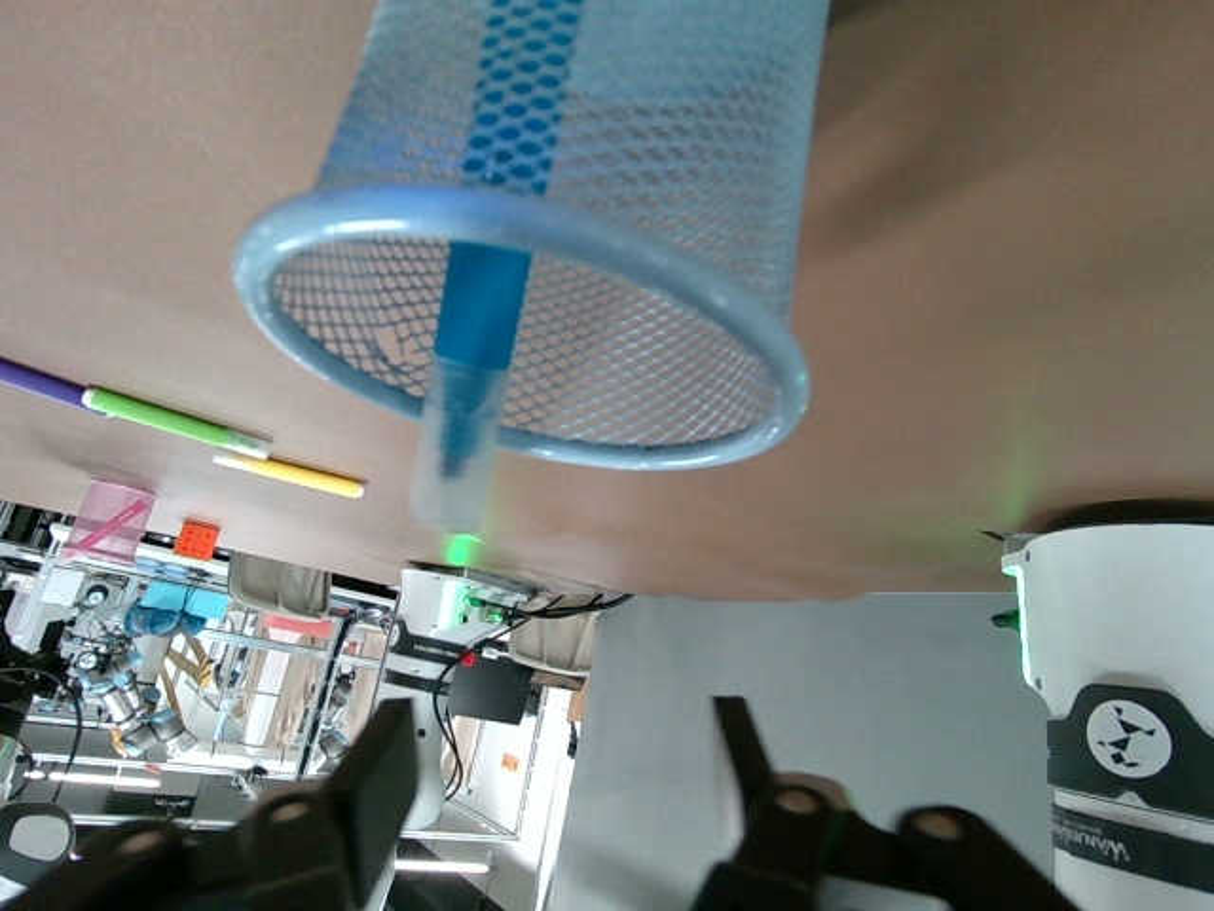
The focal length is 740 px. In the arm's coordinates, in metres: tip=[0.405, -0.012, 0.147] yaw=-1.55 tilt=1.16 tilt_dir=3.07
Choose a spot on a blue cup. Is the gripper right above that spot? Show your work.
Blue cup: pixel (645, 114)
Spot straight below the gripper: (676, 169)
Error right in the picture ≈ -0.001 m
Error up in the picture ≈ 0.096 m
Picture right, in the arm's axes = (cos(yaw), sin(yaw)) = (cos(-1.55), sin(-1.55)) = (0.021, -1.000)
Picture up, in the arm's axes = (-sin(yaw), cos(yaw)) = (1.000, 0.021)
Move = error right · picture right + error up · picture up = -0.001 · (0.021, -1.000) + 0.096 · (1.000, 0.021) = (0.096, 0.003) m
Target = tip + move = (0.405, -0.012) + (0.096, 0.003) = (0.501, -0.009) m
Distance to move = √(0.096² + 0.003²) = 0.096 m
Lined up (within 0.02 m)? 0.096 ≥ 0.02, so no
